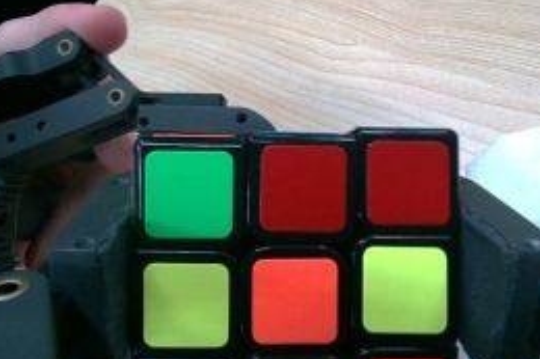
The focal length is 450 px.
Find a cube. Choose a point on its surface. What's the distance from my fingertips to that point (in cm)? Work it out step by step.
Where the fingertips would meet: at (281, 206), depth ≈ 11.2 cm
Cube: at (295, 274), depth ≈ 8.2 cm
Ahead = object depth − fingertip depth = 8.2 − 11.2 = -3.0 cm
Right of the fingertips ≈ 0.0 cm
Down from the fingertips ≈ 1.0 cm
Distance = √(ahead² + right² + down²) = √((-3.0)² + 0.0² + 1.0²) = 3.2 cm
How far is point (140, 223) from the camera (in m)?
0.082
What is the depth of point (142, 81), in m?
0.348
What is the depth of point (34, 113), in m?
0.128
